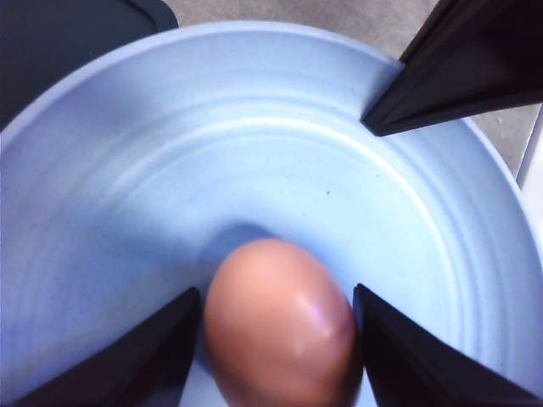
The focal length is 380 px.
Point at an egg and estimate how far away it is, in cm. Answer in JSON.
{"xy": [280, 328], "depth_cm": 9.8}
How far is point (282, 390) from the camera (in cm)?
9.4
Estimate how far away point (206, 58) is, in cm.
12.2
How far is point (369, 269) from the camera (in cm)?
15.7
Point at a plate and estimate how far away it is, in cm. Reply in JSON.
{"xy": [204, 139], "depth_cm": 14.2}
